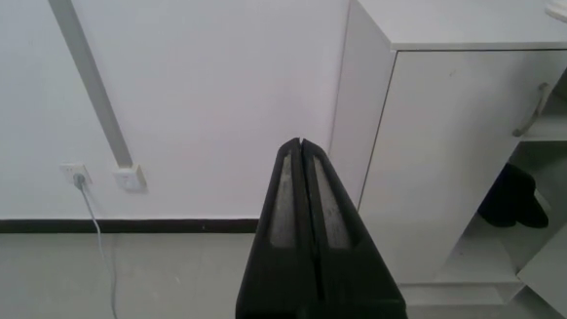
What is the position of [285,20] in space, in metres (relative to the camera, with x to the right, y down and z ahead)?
(0.004, -0.275, 0.638)

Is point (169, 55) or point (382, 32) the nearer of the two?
point (382, 32)

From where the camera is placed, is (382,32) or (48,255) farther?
(48,255)

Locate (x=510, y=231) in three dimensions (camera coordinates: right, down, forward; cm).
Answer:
(61.3, 19.5, 87.1)

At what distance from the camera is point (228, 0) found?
609mm

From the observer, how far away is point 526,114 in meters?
0.480

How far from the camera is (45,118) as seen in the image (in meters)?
0.766

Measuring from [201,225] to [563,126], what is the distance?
94.3 centimetres

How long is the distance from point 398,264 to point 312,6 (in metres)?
0.597

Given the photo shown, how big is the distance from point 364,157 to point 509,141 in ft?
0.738

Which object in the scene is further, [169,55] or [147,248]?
[147,248]

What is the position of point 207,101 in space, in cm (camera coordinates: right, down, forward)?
(-17.8, -13.5, 74.8)

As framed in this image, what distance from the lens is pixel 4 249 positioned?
3.306 ft

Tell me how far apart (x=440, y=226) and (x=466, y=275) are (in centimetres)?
29.1

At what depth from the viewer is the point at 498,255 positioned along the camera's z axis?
884 millimetres

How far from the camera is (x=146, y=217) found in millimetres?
1012

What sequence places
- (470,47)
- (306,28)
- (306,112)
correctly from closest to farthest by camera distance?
(470,47)
(306,28)
(306,112)

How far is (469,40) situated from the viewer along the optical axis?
0.402m

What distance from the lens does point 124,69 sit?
0.689 meters

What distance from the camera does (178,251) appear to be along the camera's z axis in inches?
39.95

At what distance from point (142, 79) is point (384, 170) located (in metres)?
0.548

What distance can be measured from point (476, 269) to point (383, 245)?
35.9 cm

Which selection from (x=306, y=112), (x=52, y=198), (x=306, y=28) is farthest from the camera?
(x=52, y=198)
